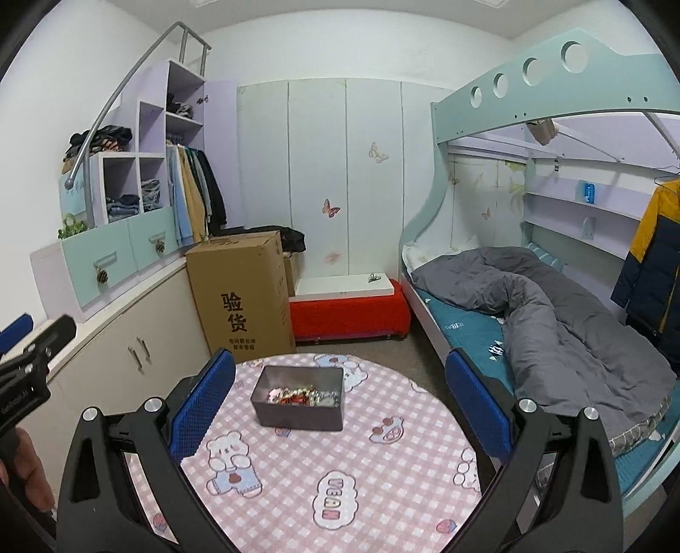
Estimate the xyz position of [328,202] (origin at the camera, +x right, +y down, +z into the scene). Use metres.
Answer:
(-0.079, -0.513, 1.747)

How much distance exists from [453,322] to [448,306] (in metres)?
0.158

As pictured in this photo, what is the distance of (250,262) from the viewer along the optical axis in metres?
1.133

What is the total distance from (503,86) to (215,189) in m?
1.710

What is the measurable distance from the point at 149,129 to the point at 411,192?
5.668 feet

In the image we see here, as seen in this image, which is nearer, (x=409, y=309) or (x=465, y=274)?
(x=465, y=274)

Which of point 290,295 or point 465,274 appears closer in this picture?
point 465,274

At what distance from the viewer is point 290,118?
59.82 inches

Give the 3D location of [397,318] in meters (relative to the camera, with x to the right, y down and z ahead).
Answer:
(0.375, 0.269, 1.670)

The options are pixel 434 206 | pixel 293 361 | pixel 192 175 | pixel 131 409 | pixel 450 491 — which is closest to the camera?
pixel 450 491

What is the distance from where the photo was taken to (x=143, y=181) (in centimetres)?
95.4

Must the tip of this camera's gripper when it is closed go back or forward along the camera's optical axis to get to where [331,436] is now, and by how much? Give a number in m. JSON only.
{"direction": "forward", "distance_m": 0.234}

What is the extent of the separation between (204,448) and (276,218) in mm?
1617

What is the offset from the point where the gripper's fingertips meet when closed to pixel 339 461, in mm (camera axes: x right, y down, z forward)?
(-1, 233, 187)

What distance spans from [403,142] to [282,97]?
0.900m

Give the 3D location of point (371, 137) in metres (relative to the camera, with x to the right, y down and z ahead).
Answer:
(0.212, -0.944, 1.592)

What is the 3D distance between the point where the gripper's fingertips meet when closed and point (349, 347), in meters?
1.650

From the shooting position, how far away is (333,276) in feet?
6.255

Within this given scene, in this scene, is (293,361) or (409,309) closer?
(293,361)

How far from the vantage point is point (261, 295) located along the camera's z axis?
1.203 m

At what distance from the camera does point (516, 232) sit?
182.8 cm

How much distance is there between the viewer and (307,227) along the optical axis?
1801 mm

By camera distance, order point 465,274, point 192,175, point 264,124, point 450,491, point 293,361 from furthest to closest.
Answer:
point 264,124
point 465,274
point 192,175
point 293,361
point 450,491

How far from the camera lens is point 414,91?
4.808 feet

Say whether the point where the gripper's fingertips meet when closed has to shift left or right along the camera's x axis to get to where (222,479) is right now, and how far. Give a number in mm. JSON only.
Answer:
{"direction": "left", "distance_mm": 173}

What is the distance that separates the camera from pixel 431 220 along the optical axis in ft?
5.838

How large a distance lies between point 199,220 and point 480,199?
6.340 ft
